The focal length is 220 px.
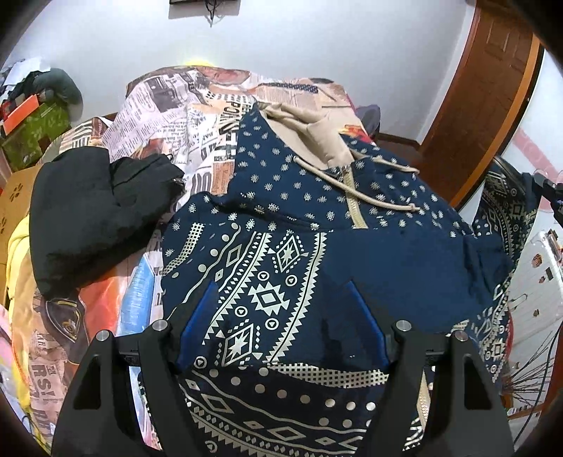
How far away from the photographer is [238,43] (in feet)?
3.018

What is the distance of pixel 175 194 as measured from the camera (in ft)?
0.836

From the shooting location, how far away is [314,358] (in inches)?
5.89

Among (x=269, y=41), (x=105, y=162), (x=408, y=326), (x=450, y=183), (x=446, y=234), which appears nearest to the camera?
(x=408, y=326)

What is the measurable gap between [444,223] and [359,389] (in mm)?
259

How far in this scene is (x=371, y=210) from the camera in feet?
0.834

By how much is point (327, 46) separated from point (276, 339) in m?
1.569

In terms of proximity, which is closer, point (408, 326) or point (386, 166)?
point (408, 326)

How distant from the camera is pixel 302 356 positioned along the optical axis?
0.495 feet

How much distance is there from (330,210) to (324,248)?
5.4 centimetres

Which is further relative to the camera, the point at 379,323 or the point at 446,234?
the point at 446,234

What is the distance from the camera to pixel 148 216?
0.666ft

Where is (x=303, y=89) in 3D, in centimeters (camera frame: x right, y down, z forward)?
(6.8, -43.5, 58.6)

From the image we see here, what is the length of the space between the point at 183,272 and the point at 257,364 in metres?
0.107

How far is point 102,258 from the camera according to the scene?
0.657 feet

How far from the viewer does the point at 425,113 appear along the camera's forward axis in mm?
1569

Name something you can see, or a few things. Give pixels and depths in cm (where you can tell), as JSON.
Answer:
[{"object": "black garment", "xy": [99, 217], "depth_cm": 18.0}, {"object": "wooden door", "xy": [492, 87]}, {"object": "navy hoodie", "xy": [299, 253], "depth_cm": 22.6}, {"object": "newspaper-print bed cover", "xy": [168, 115], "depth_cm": 39.8}, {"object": "white crate", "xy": [538, 281]}]

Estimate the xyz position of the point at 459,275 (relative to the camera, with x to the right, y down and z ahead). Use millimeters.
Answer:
(211, 58, 188)
